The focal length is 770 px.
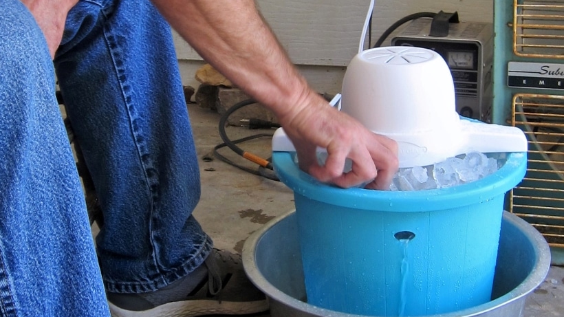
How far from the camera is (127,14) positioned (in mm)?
1060

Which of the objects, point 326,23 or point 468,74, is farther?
point 326,23

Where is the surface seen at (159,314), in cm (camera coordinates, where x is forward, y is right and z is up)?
(119, -19, -24)

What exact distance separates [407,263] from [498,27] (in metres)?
0.50

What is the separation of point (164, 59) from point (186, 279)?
349 millimetres

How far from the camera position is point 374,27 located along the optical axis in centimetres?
203

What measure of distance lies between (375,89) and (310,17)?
1187 mm

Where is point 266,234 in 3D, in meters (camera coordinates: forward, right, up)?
(1.17, -0.02, -0.11)

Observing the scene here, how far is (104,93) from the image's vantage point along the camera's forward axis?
3.53 ft

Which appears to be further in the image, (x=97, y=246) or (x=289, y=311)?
(x=97, y=246)

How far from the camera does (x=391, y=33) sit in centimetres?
197

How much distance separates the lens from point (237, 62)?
841mm

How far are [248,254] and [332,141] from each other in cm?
29

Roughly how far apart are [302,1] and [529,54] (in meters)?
0.94

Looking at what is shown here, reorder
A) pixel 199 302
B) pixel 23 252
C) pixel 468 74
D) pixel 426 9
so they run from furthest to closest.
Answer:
pixel 426 9 > pixel 468 74 > pixel 199 302 > pixel 23 252

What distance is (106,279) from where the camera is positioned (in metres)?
1.21

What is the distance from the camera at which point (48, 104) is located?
72 centimetres

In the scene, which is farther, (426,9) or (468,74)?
(426,9)

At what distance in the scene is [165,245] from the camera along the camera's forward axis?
46.5 inches

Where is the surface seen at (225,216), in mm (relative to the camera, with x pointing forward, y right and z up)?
(1606, -117, -120)

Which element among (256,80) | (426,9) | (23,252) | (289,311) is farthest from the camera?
(426,9)

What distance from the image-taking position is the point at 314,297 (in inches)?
42.3

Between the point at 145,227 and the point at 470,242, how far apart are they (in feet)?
1.57
